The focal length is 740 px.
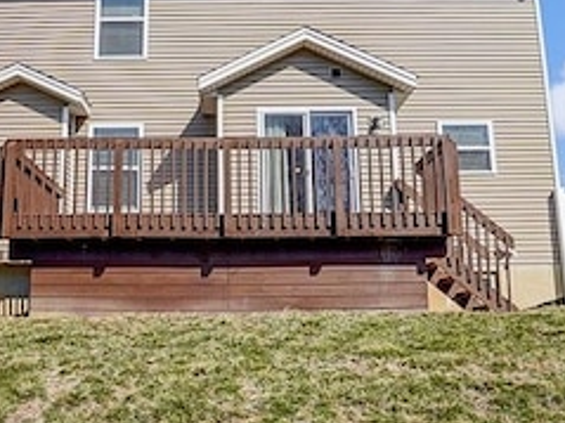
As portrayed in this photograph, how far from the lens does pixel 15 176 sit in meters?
9.94

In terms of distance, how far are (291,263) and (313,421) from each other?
4546mm

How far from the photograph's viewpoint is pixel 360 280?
10.0 m

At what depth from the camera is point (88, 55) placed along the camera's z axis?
12986 mm

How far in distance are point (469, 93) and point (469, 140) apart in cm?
89

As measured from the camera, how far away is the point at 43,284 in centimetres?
980

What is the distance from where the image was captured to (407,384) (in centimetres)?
618

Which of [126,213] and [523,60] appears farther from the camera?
[523,60]

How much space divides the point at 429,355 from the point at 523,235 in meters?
6.37

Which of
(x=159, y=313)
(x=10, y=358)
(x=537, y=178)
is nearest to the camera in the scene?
(x=10, y=358)

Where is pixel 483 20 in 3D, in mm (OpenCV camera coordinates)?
(3505, -3401, 13626)

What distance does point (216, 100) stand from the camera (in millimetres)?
12074

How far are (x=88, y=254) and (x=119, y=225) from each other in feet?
2.05

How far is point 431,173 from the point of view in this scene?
10.1 meters

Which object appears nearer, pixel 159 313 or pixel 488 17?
pixel 159 313

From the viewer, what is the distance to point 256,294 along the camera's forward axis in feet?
32.5

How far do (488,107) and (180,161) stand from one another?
5.57m

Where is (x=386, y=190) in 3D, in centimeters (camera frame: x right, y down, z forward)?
(146, -31, 1093)

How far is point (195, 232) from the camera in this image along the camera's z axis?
980cm

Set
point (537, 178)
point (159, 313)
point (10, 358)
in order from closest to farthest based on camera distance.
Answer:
point (10, 358)
point (159, 313)
point (537, 178)

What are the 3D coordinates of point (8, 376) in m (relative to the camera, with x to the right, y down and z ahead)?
(-2.44, 1.47, 6.40)

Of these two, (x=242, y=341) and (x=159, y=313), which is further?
(x=159, y=313)

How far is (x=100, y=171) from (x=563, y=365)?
7.45m
